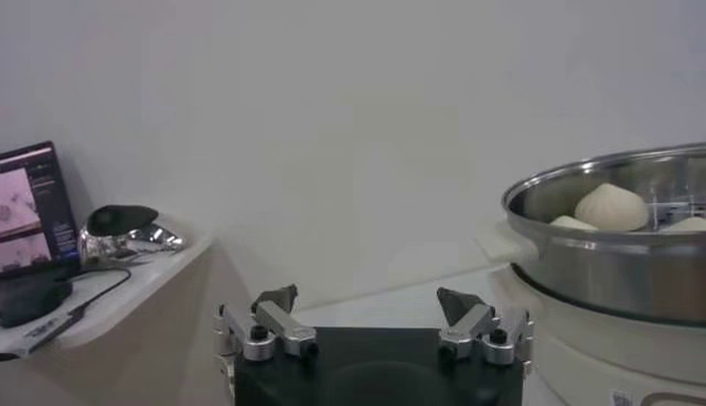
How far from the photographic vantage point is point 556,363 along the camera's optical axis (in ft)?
1.202

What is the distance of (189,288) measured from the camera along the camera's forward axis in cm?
75.9

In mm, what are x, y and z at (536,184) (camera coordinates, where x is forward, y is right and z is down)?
(461, 232, -25)

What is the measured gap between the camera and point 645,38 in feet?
2.073

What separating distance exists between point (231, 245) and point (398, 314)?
35.9 centimetres

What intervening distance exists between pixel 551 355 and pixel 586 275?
0.122 m

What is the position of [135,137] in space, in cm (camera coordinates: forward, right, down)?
(69.4, -42.3, -12.9)

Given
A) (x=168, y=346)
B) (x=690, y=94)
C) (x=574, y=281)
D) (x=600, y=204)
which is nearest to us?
(x=574, y=281)

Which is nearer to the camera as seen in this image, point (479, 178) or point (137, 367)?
point (479, 178)

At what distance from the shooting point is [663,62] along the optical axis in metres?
0.639

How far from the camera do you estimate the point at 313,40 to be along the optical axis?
0.648 meters

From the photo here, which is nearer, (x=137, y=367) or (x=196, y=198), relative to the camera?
(x=196, y=198)

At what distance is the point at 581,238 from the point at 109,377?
98.2 centimetres

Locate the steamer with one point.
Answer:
(618,244)

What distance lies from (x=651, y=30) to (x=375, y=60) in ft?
1.587

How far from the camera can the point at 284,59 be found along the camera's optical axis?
656mm

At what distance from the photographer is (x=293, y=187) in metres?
0.705

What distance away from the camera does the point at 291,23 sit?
0.643 m
